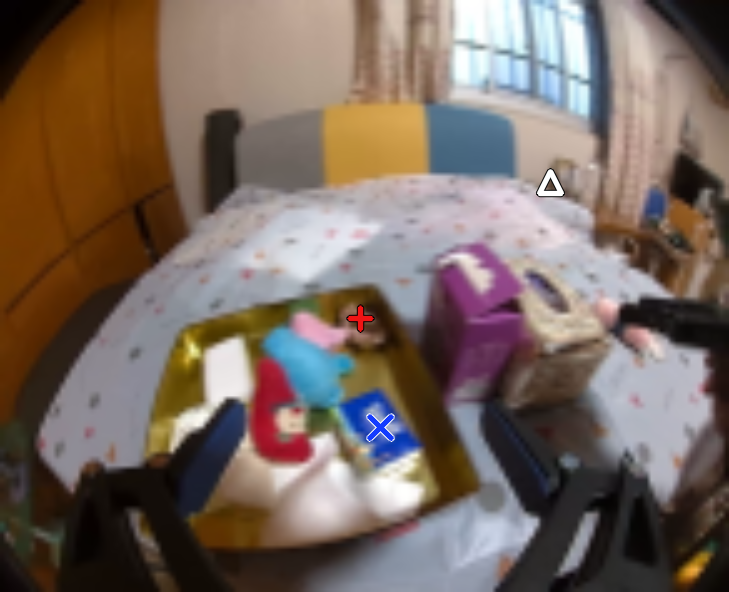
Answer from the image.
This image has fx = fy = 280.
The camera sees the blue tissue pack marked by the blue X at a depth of 8.9 inches.
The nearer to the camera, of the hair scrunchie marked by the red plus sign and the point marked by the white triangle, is the hair scrunchie marked by the red plus sign.
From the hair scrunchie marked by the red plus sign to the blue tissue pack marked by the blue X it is 6.6 inches.
